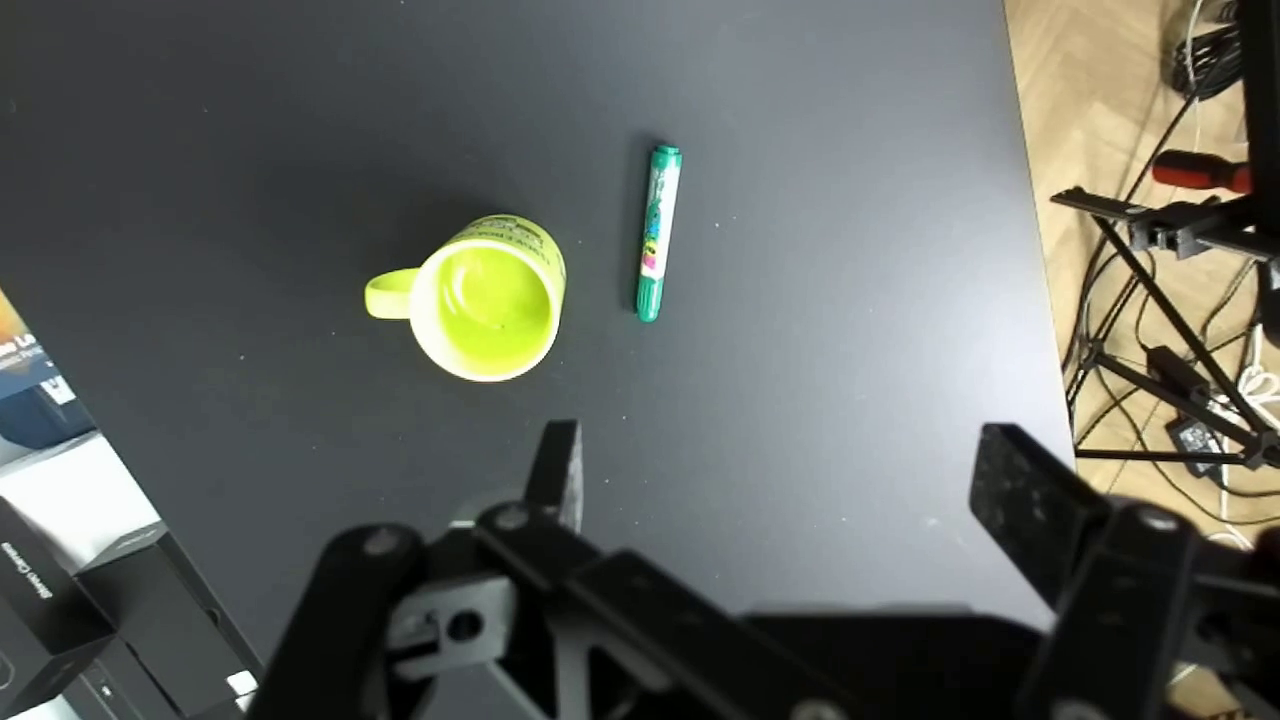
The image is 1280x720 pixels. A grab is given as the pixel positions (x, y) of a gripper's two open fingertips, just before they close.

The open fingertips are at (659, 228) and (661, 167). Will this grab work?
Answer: No

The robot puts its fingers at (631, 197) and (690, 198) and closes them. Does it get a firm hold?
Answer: Yes

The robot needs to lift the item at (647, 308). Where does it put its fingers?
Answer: [[629, 233], [682, 239]]

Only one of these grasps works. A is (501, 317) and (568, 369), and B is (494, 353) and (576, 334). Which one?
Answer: A

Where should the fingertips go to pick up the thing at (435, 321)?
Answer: [[474, 304], [575, 300]]

